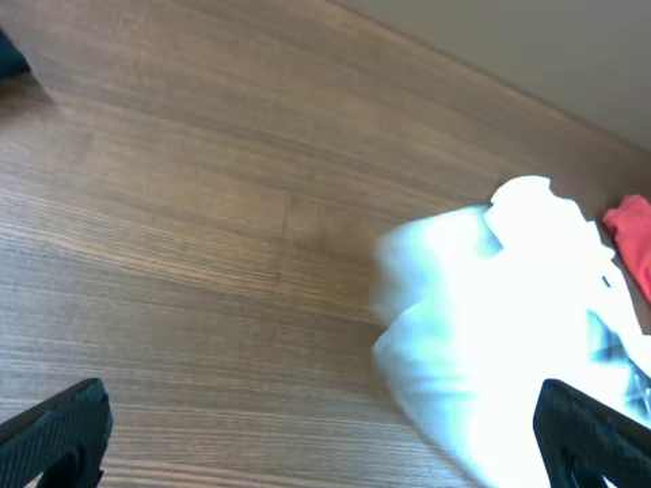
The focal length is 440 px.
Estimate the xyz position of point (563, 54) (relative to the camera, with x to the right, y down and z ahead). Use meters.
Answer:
(0.309, -0.246, 0.567)

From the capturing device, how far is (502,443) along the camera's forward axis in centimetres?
36.3

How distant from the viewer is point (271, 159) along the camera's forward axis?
39.7 cm

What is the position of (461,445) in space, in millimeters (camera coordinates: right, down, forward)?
(112, 166, 360)

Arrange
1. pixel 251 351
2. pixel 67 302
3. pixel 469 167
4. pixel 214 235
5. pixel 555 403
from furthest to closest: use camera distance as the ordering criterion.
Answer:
pixel 469 167, pixel 214 235, pixel 251 351, pixel 67 302, pixel 555 403

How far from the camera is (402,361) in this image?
370 mm

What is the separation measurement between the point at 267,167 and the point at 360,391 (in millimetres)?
205

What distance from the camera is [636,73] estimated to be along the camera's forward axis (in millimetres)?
584

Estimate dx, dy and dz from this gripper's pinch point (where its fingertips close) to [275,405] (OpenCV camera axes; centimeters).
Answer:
(-3.4, 8.2, 21.8)

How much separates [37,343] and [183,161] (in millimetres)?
169

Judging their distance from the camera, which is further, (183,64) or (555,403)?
(183,64)

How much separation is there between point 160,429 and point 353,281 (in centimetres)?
18.6

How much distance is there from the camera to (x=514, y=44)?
1.830 feet

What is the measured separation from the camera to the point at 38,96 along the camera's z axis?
0.331 m

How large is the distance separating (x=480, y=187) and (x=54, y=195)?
416 mm

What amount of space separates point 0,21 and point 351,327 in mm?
370

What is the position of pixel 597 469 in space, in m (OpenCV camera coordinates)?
(0.047, 0.039, 0.076)

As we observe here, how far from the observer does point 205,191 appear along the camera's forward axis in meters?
0.357

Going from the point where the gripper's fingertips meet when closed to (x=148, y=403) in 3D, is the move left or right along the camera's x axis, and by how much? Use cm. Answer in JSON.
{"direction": "left", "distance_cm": 11.3}

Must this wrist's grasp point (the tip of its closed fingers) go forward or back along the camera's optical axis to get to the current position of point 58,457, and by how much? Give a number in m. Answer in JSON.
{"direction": "back", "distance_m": 0.017}

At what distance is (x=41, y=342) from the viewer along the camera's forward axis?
0.270 m

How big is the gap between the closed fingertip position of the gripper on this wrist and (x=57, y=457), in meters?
0.050

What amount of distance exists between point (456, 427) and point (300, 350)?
0.148 metres

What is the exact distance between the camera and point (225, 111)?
39.7 centimetres

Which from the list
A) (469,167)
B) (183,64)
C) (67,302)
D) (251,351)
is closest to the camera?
(67,302)

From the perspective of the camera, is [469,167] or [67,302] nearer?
[67,302]

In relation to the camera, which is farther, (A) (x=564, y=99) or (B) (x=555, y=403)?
(A) (x=564, y=99)
